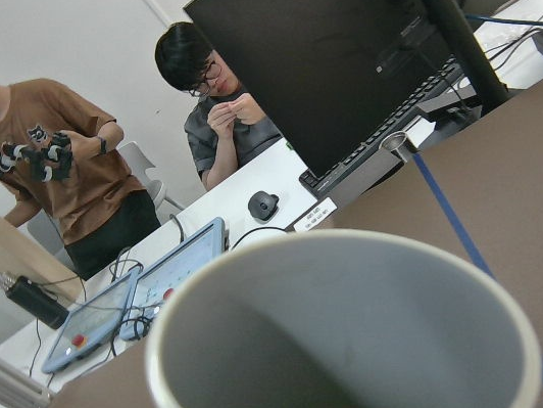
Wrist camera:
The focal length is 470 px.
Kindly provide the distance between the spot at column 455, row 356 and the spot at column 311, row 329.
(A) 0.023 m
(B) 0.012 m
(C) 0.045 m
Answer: C
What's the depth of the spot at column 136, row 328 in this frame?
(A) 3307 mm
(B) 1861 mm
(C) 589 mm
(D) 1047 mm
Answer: D
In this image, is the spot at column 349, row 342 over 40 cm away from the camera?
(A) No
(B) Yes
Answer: A
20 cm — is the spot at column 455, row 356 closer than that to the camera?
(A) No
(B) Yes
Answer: B
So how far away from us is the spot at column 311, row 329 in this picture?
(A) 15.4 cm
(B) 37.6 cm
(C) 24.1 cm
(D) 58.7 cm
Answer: A
